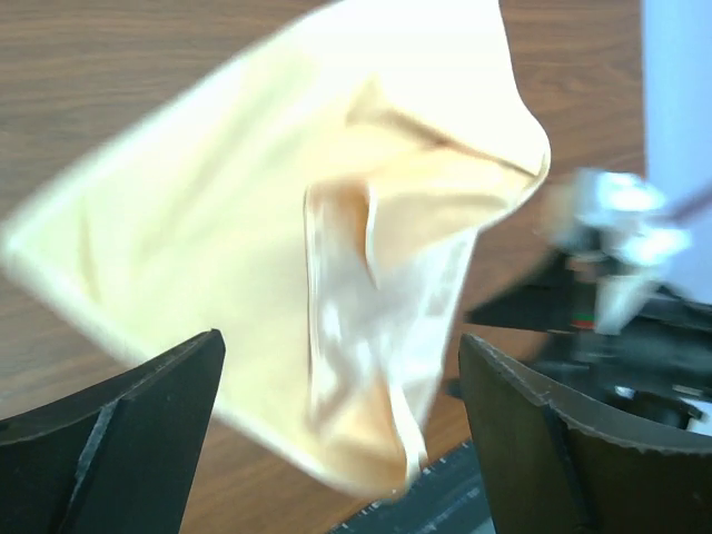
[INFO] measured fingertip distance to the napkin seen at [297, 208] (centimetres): 21
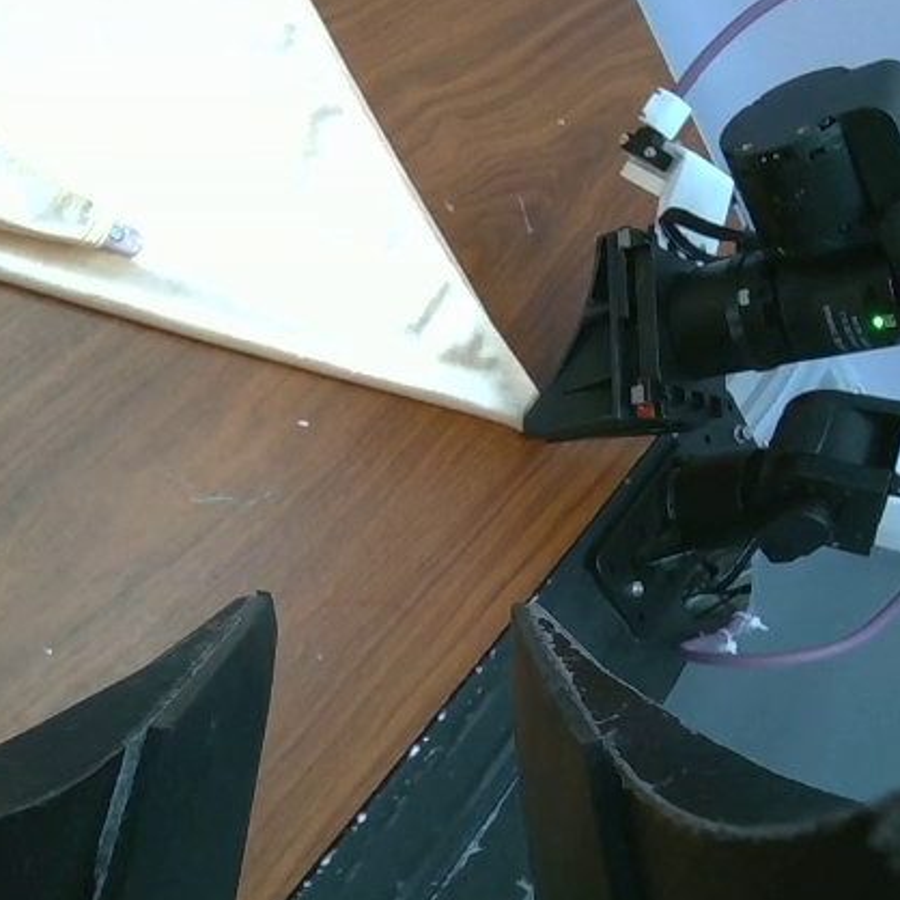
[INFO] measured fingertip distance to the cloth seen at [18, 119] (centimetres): 30
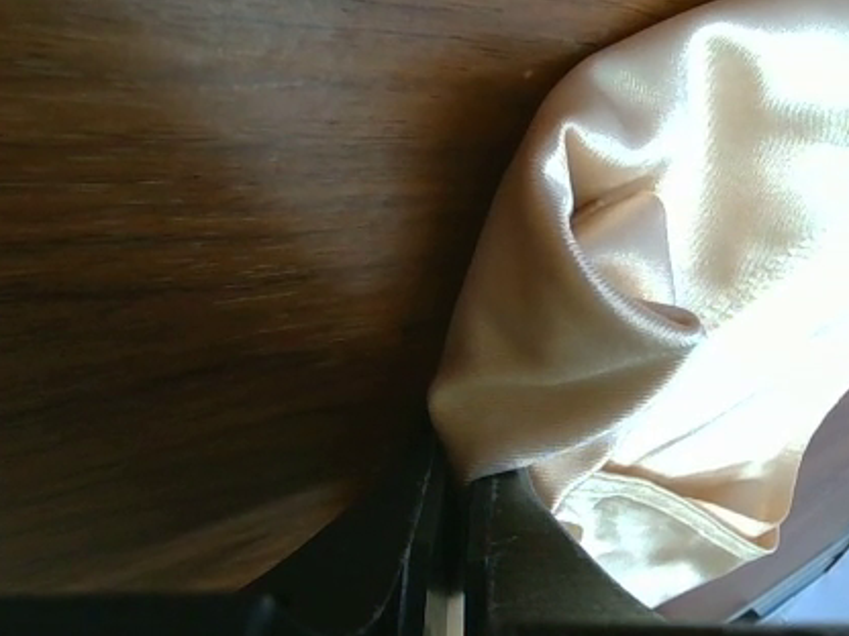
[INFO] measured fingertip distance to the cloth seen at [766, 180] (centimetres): 7
